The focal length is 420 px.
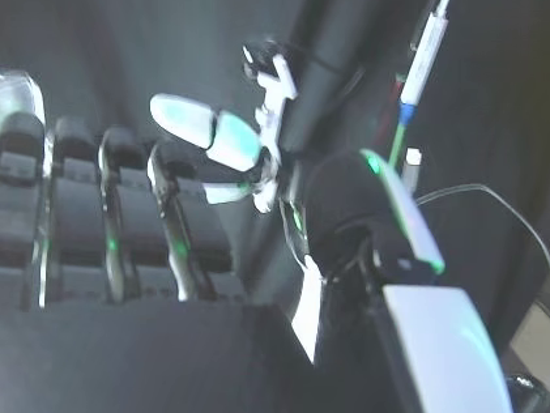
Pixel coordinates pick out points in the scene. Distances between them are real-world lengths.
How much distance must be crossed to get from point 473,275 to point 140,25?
0.92m

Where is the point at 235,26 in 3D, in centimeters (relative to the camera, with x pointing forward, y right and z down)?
(69.2, -6.4, -28.7)

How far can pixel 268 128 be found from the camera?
0.44m

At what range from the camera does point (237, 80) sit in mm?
726

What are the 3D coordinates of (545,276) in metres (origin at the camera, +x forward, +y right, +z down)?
(1.130, 0.700, 0.182)

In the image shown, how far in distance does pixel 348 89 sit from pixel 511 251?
61.4 cm

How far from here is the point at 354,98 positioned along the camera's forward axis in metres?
0.78

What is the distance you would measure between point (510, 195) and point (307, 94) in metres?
0.55

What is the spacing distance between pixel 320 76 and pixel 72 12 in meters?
0.41

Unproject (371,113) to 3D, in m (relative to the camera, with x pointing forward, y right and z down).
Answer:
(0.793, 0.171, -0.166)

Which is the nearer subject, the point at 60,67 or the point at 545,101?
the point at 60,67

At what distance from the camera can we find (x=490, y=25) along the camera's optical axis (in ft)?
2.67

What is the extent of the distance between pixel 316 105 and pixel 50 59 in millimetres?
453

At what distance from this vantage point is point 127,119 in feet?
2.33

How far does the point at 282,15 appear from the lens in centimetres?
69.9

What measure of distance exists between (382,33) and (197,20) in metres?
0.30

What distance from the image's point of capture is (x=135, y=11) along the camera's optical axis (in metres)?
0.65

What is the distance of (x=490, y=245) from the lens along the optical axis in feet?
3.39

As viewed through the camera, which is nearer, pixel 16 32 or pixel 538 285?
pixel 16 32

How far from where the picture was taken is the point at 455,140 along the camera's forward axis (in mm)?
891
